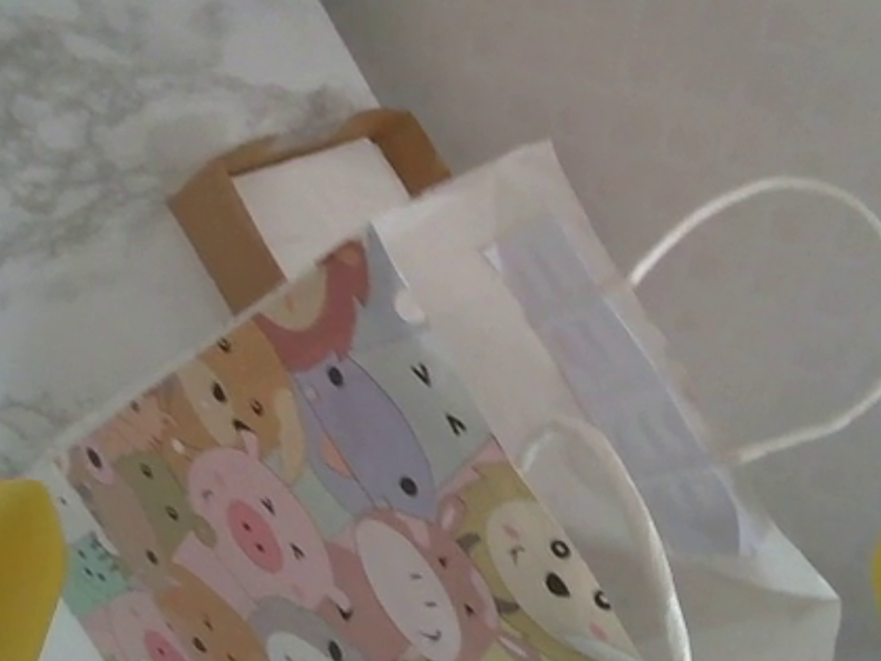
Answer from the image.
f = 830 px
Q: side-to-side offset of the cardboard box @ (x=209, y=213) from fingertips
Use centimetres.
A: 15.8 centimeters to the left
Q: How far forward must the end effector still travel before its fingertips draw level with the cardboard box @ (x=209, y=213)? Use centimetres.
A: approx. 37.1 centimeters
